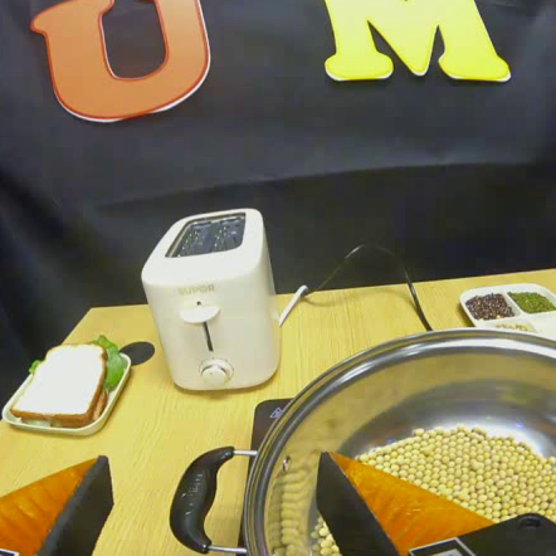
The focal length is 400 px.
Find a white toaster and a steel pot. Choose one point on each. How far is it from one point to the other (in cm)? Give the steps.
White toaster: pixel (210, 297), depth ≈ 36.8 cm
Steel pot: pixel (527, 381), depth ≈ 23.5 cm
Gap in the image plane ≈ 25.2 cm
Depth gap = 36.8 - 23.5 = 13.3 cm
Total distance = √(gap in the image plane² + depth gap²) = √(25.2² + 13.3²) = 28.5 cm
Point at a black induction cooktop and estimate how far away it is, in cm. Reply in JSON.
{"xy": [263, 413], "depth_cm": 33.0}
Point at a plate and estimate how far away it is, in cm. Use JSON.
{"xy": [73, 432], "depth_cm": 37.5}
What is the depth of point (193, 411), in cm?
41.0
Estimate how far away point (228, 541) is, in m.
0.25
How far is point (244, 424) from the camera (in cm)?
38.0
